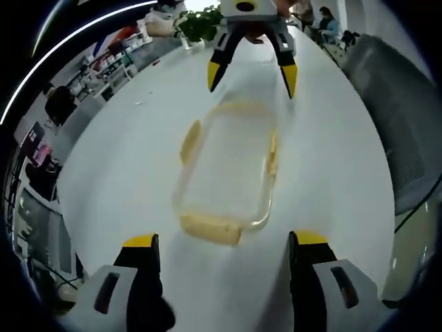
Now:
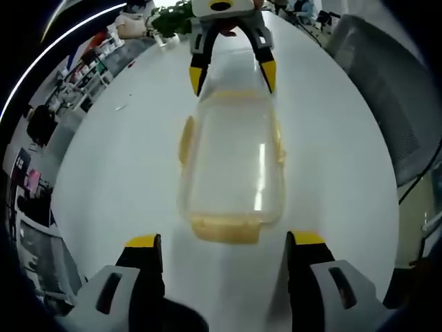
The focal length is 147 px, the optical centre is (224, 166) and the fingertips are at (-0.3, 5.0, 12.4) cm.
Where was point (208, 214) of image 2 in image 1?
[197, 212]
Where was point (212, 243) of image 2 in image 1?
[196, 239]
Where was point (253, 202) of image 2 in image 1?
[241, 207]
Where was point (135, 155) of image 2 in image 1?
[144, 151]
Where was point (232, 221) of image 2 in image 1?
[216, 221]
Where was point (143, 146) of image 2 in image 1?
[153, 143]
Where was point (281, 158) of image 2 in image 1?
[273, 171]
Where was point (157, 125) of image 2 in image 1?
[168, 125]
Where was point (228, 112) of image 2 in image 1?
[237, 122]
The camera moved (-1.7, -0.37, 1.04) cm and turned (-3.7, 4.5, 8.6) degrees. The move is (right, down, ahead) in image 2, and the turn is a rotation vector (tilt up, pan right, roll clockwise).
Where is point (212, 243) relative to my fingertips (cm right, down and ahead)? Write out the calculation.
Same point in image 1: (196, 239)
Lens distortion: too large to triangulate
Estimated depth: about 13.3 cm
Right of the camera: about -1.3 cm
Down from the camera: about 7.7 cm
Offset = (right, down, depth) - fingertips = (-1.3, 7.7, 13.3) - (-0.3, 5.0, 12.4) = (-1.0, 2.7, 0.9) cm
Between the fingers? no
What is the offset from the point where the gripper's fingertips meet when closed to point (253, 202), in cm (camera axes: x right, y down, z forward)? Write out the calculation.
Same point in image 1: (241, 207)
Lens distortion: small
With the camera's turn undone = (241, 207) rotated by (3.7, -4.5, -8.6) degrees = (234, 195)
Disparity in x = 234 - 253 = -19 px
Pixels from centre = 234 - 224 = 10 px
Depth = (focal length * move right - pixels from centre * move ahead) / disparity = (147 * (-1.7) - 10 * 1.04) / (-19) = (-249.9 - 10.4) / (-19) = -260.3 / (-19) = 13.7 cm
Right of the camera = (x - centre x) * depth / focal length = (253 - 224) * 13.7 / 147 = 2.7 cm
Down from the camera = (y - centre y) * depth / focal length = (202 - 166) * 13.7 / 147 = 3.4 cm
Offset = (right, down, depth) - fingertips = (2.7, 3.4, 13.7) - (-0.3, 5.0, 12.4) = (3.0, -1.6, 1.3) cm
Between the fingers? maybe
